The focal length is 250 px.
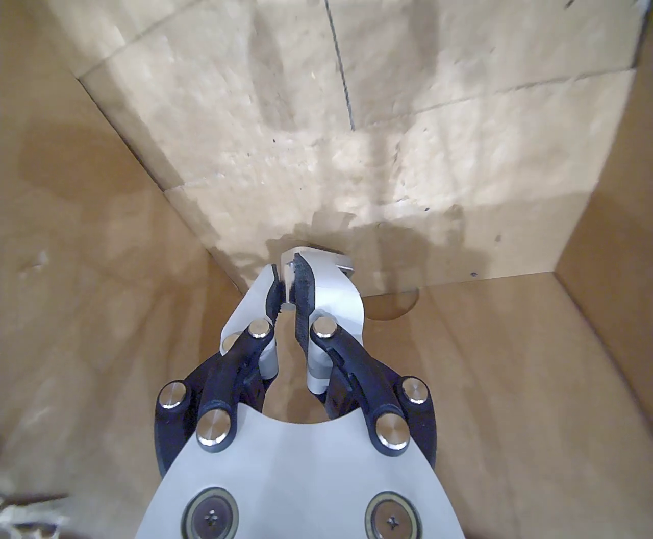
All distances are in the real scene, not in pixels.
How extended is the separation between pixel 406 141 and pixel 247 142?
7.3 cm

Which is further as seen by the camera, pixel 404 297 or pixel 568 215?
pixel 404 297

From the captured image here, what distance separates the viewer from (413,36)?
3.16 inches

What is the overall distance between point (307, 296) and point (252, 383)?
1.58 inches

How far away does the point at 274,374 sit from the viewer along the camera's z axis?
0.092m

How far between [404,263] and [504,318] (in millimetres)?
66

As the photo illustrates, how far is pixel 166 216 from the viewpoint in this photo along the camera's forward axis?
137 mm

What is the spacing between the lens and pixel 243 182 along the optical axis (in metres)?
0.129

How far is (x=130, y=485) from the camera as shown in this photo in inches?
3.67

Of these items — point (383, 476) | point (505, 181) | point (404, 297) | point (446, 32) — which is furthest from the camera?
point (404, 297)

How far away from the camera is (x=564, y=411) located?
9.9 cm

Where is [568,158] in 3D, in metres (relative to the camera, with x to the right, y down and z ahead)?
(0.115, -0.047, 0.100)

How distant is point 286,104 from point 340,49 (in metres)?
0.029

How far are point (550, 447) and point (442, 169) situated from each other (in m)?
0.132

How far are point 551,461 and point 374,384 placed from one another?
0.323ft

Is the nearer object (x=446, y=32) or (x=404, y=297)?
(x=446, y=32)

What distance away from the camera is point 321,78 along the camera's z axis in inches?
3.67

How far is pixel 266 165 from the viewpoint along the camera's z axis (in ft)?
0.396

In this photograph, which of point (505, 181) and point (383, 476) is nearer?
point (383, 476)

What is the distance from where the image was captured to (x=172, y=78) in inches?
3.84

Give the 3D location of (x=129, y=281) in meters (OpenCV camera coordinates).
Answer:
(-0.087, 0.009, 0.112)

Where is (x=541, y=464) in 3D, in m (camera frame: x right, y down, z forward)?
(0.095, 0.085, 0.090)

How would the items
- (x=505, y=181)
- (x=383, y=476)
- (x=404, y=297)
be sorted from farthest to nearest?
1. (x=404, y=297)
2. (x=505, y=181)
3. (x=383, y=476)
